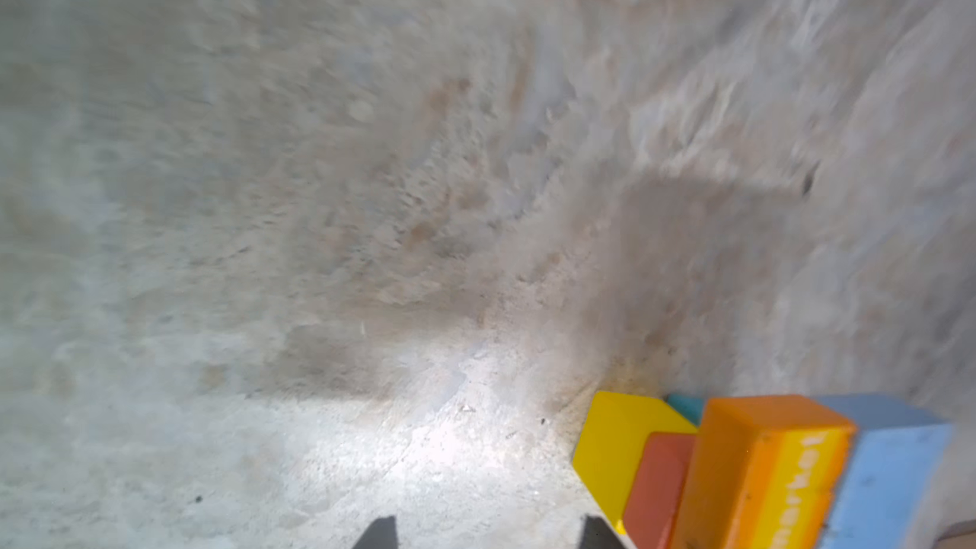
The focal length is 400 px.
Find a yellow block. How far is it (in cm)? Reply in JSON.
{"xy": [622, 418], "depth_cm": 12.7}
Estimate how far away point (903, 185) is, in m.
0.149
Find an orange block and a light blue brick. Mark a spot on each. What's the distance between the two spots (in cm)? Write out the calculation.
Orange block: at (769, 460), depth: about 8.2 cm
Light blue brick: at (903, 438), depth: about 9.0 cm
Gap across the image: about 3.7 cm
Depth gap = 9.0 - 8.2 = 0.8 cm
Distance = sqrt(gap across the image^2 + depth gap^2) = sqrt(3.7^2 + 0.8^2) = 3.8 cm
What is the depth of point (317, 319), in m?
0.110
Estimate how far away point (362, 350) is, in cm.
11.6
